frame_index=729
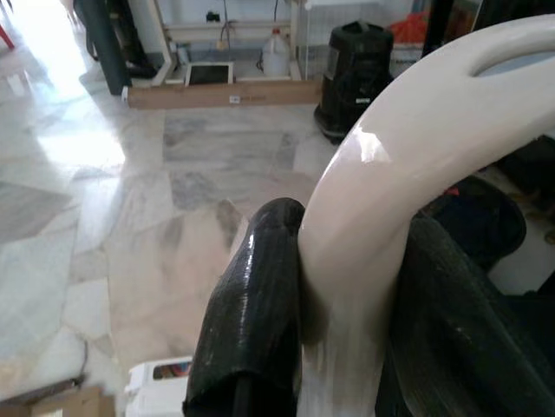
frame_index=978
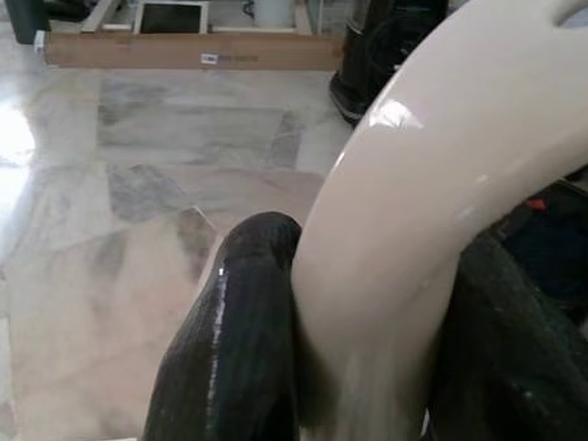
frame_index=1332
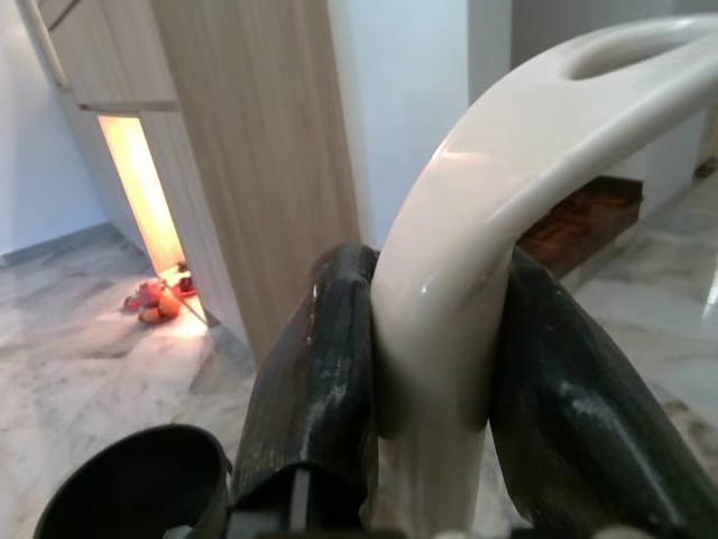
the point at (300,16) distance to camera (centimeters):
112.0
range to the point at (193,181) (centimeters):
114.2
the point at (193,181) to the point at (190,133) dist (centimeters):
14.2
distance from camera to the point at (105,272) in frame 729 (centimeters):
97.9
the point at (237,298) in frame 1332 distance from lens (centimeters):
124.0
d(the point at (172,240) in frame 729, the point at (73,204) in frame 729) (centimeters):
41.6
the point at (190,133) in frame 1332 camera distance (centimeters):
103.9
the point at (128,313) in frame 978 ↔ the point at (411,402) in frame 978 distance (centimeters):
94.6
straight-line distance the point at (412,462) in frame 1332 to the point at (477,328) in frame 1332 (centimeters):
2.9
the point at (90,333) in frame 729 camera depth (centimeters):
84.9
